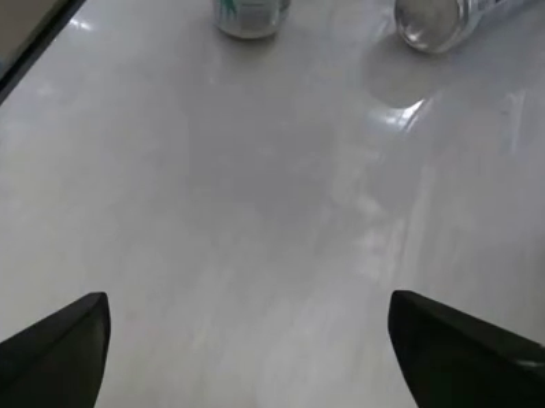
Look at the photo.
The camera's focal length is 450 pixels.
(1) Would lining up on the canned beverage at (437, 22) mean heading right?
Solution: Yes
(2) How far must the jaws travel forward to reach the level of the canned beverage at (437, 22)?
Solution: 23.3 centimeters
(3) I'd like to know the vertical offset, gripper frame, from my fingers' line to the canned beverage at (437, 22).
Solution: Up 9.2 centimeters
